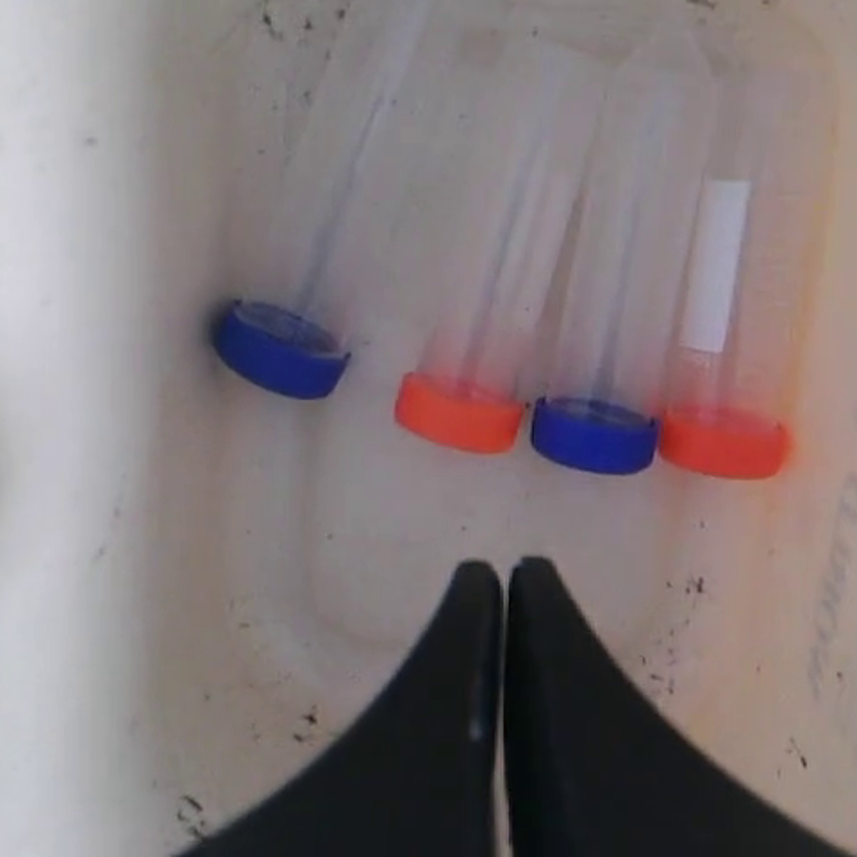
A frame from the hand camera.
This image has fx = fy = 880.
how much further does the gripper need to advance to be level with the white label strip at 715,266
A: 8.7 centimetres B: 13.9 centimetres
B
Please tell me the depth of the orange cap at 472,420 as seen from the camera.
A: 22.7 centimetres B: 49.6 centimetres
A
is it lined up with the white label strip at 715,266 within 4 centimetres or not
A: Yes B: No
B
